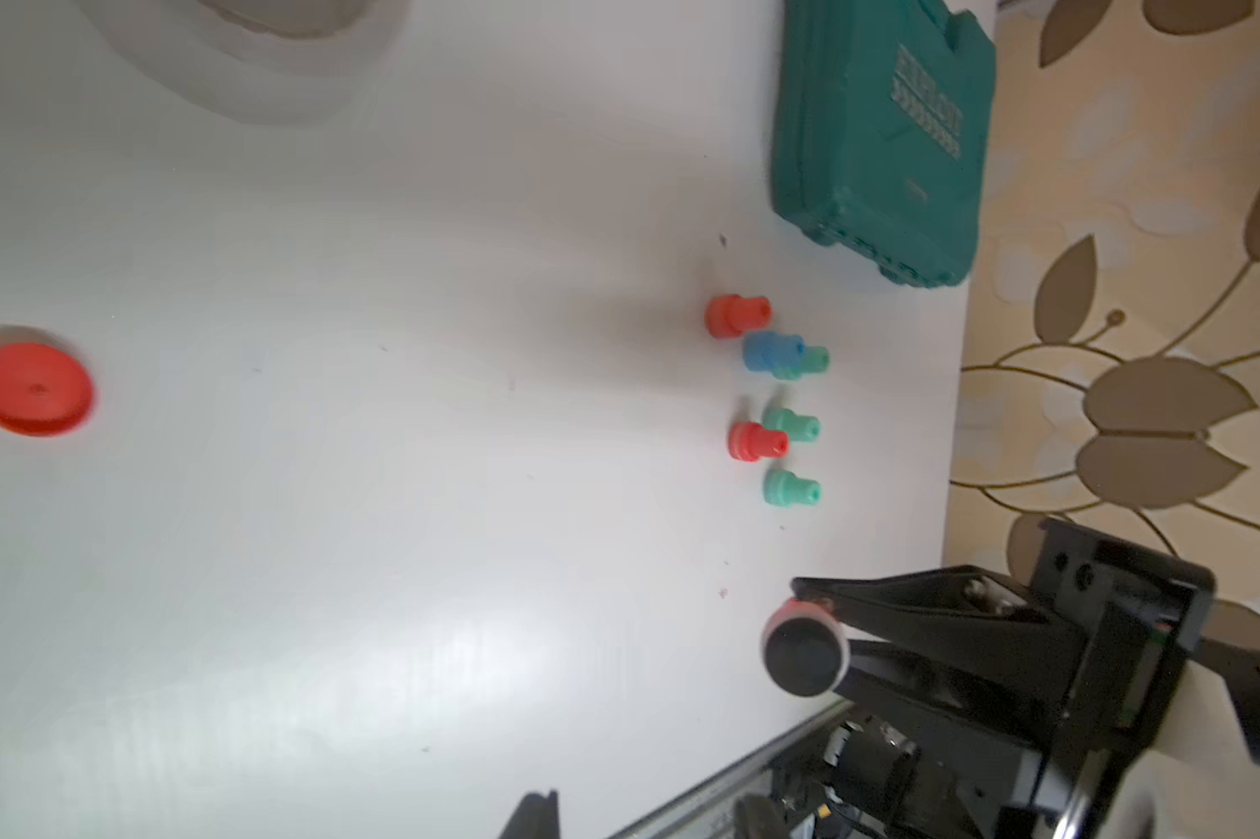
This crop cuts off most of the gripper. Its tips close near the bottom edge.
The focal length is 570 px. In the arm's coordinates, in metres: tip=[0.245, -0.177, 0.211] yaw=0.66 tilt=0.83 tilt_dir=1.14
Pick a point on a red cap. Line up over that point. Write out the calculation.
Red cap: pixel (30, 382)
Spot straight below the gripper: (316, 588)
Offset right in the image ≈ -0.074 m
Offset up in the image ≈ 0.075 m
Image right, in the arm's axes = (cos(yaw), sin(yaw)) = (cos(0.66), sin(0.66)) = (0.790, 0.613)
Image up, in the arm's axes = (-sin(yaw), cos(yaw)) = (-0.613, 0.790)
Move = offset right * image right + offset up * image up = -0.074 * (0.790, 0.613) + 0.075 * (-0.613, 0.790) = (-0.104, 0.014) m
Target = tip + move = (0.245, -0.177) + (-0.104, 0.014) = (0.141, -0.163) m
Length of the move = sqrt((-0.104)^2 + 0.014^2) = 0.105 m
Lined up before moving (within 0.02 m)? 0.105 >= 0.02, so no
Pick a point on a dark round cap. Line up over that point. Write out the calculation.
Dark round cap: pixel (799, 650)
Spot straight below the gripper: (316, 588)
Offset right in the image ≈ 0.095 m
Offset up in the image ≈ -0.004 m
Image right, in the arm's axes = (cos(yaw), sin(yaw)) = (cos(0.66), sin(0.66)) = (0.790, 0.613)
Image up, in the arm's axes = (-sin(yaw), cos(yaw)) = (-0.613, 0.790)
Move = offset right * image right + offset up * image up = 0.095 * (0.790, 0.613) + (-0.004) * (-0.613, 0.790) = (0.078, 0.055) m
Target = tip + move = (0.245, -0.177) + (0.078, 0.055) = (0.323, -0.122) m
Length of the move = sqrt(0.078^2 + 0.055^2) = 0.095 m
Lined up before moving (within 0.02 m)? 0.095 >= 0.02, so no
